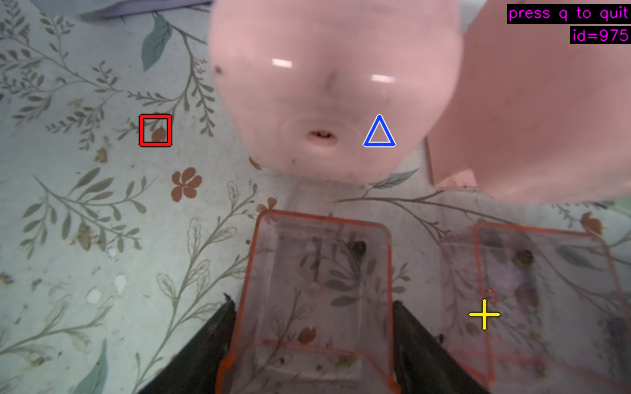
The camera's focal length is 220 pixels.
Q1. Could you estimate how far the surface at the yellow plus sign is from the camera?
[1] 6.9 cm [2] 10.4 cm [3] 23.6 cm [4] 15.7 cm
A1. [2]

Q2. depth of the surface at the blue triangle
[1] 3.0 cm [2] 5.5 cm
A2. [2]

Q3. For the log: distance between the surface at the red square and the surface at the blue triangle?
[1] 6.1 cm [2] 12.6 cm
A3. [2]

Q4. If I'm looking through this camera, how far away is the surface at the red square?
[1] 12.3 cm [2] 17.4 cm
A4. [1]

